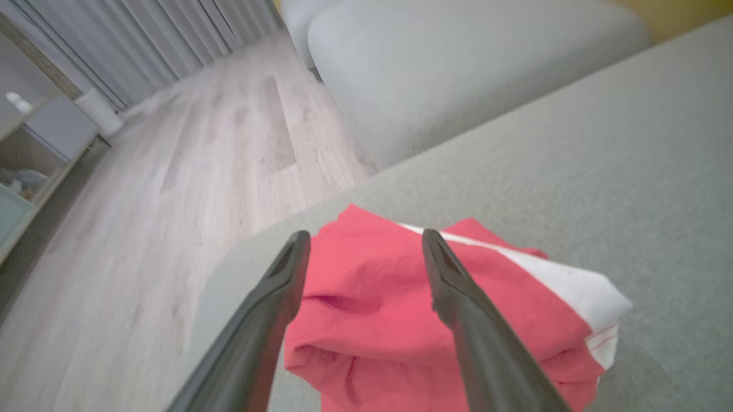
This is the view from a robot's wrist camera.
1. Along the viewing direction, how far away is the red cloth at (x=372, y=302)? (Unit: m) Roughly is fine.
roughly 0.17 metres
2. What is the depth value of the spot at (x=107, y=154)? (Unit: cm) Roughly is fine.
roughly 208 centimetres
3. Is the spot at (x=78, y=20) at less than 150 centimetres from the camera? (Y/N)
N
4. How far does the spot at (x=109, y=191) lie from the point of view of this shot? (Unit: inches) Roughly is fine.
roughly 64 inches
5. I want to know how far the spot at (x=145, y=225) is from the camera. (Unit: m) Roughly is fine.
roughly 1.24 metres
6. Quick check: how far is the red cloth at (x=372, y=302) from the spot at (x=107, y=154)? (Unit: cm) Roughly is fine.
roughly 283 centimetres
